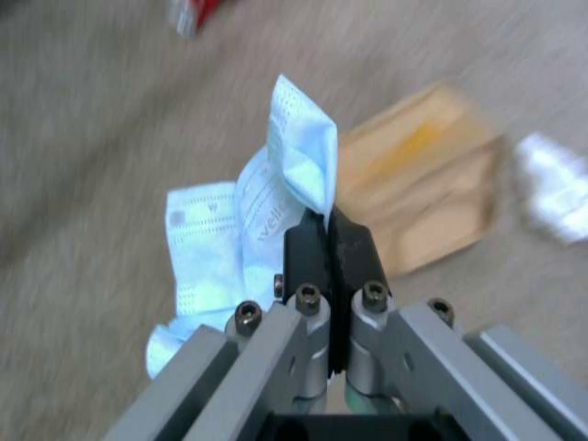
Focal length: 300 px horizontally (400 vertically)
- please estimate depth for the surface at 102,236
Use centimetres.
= 38.1
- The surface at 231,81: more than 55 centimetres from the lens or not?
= no
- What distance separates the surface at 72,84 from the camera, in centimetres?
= 45.6
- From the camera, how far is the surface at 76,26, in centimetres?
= 48.8
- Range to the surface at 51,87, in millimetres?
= 459
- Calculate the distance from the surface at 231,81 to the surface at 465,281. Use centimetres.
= 34.7
